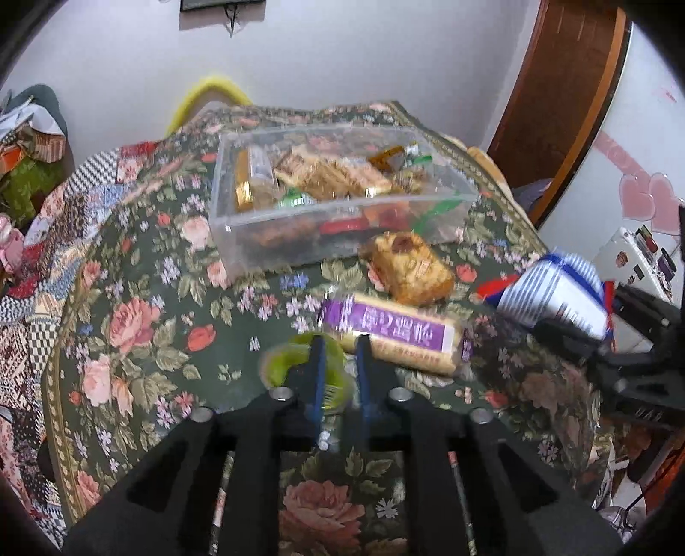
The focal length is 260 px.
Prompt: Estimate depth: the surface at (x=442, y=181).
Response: 27.8 cm

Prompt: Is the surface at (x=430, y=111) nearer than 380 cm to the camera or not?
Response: Yes

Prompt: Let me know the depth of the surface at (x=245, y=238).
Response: 19.1 cm

